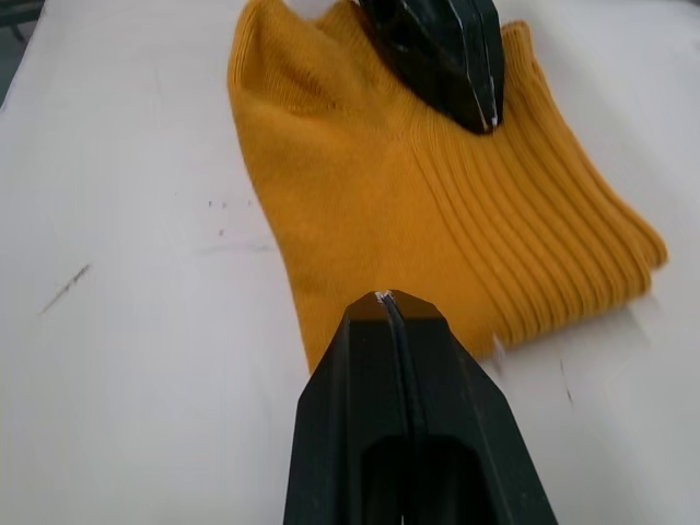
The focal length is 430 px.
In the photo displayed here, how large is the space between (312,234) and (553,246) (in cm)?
6.1

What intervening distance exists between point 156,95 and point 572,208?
0.478 feet

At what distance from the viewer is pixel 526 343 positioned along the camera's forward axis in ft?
0.33

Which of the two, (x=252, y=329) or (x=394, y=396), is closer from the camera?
(x=394, y=396)

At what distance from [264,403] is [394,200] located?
6.2 cm

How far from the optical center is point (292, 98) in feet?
0.45

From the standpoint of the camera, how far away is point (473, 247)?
0.11 m

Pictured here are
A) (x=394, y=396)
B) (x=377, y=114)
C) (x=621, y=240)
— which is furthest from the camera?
(x=377, y=114)

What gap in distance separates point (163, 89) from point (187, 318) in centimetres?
9.5

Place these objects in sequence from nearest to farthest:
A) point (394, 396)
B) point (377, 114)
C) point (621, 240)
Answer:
1. point (394, 396)
2. point (621, 240)
3. point (377, 114)

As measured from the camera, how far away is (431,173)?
0.403 ft

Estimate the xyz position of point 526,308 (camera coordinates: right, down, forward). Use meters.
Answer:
(0.041, 0.011, 0.099)

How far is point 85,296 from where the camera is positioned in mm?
120

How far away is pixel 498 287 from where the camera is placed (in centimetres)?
10.3

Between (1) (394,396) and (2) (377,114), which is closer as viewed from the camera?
(1) (394,396)

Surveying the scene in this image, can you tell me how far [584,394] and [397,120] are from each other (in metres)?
0.09

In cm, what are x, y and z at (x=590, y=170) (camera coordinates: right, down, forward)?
(6.5, -2.4, 11.4)

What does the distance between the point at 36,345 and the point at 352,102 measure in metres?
0.11

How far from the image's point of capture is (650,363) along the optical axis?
103 mm

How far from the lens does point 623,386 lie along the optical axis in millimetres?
101

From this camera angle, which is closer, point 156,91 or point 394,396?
point 394,396

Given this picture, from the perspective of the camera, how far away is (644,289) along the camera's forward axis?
0.10 metres

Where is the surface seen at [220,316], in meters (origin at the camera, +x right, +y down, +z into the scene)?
(-0.034, 0.015, 0.113)
